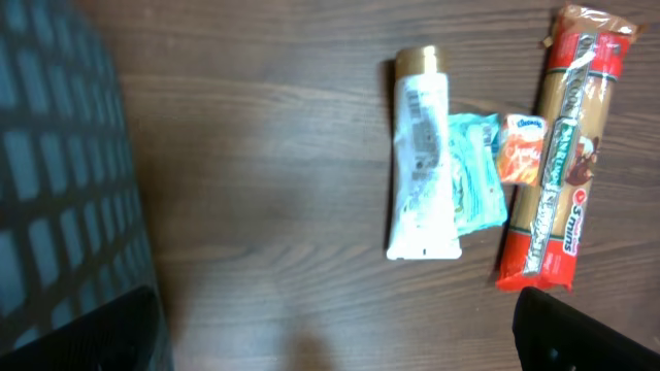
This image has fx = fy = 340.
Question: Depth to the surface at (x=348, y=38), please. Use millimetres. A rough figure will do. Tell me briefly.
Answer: The depth is 333 millimeters.

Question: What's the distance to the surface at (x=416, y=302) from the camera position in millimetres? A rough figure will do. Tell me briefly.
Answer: Somewhere near 384 millimeters.

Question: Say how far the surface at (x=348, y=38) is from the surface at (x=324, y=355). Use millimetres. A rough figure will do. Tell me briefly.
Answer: Close to 338 millimeters.

